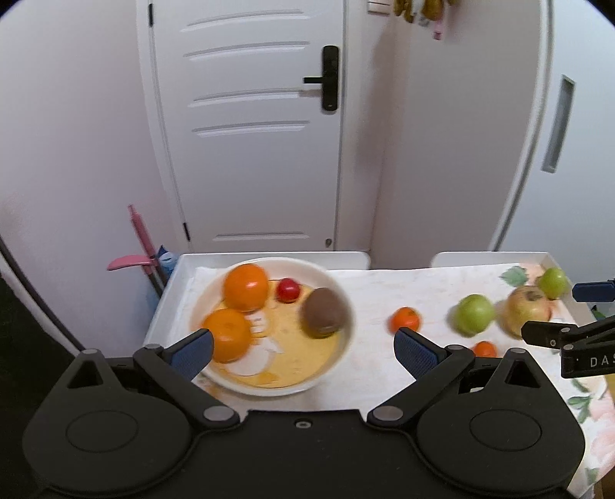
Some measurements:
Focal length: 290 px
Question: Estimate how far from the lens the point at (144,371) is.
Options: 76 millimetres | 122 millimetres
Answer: 76 millimetres

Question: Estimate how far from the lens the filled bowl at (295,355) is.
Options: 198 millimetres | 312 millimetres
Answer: 312 millimetres

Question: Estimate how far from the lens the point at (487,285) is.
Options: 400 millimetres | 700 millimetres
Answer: 400 millimetres

